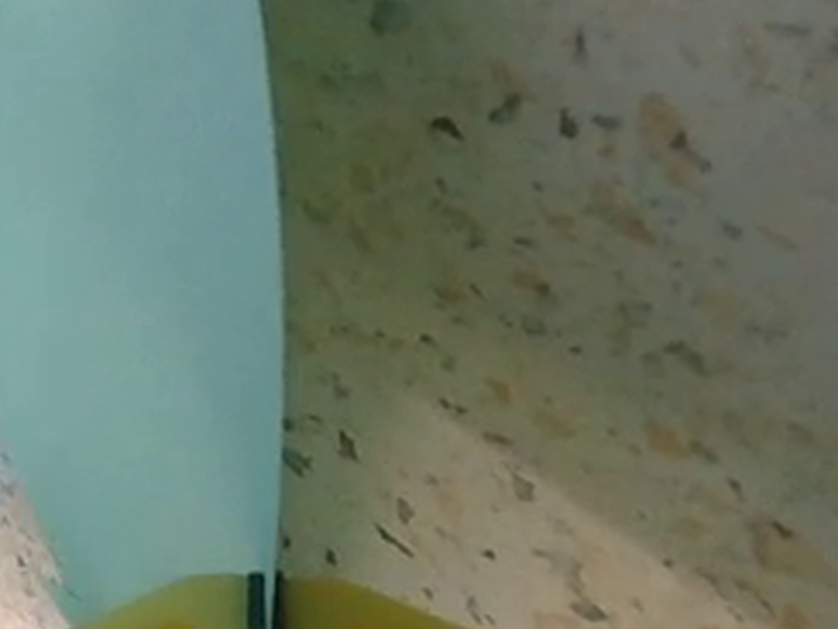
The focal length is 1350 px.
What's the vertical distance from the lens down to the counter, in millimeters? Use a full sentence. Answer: The camera is 57 millimeters above the counter.
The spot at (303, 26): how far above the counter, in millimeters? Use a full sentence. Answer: Measured up from the counter, the spot at (303, 26) is at 0 millimeters.
